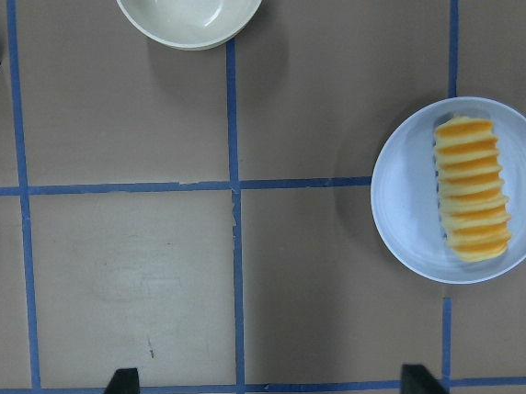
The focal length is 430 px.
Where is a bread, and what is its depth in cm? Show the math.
Location: (472, 199)
Edges: (464, 116), (479, 260)
Span in pixels = sqrt((479 - 464)^2 + (260 - 116)^2) = 145 px
True span ≈ 15.3 cm
Distance from the camera = focal length * true span / span in pixels = 430 * 15.3 / 145 = 45.4 cm
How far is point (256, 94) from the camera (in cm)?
47.1
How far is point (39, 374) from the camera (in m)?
0.50
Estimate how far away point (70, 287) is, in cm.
49.4
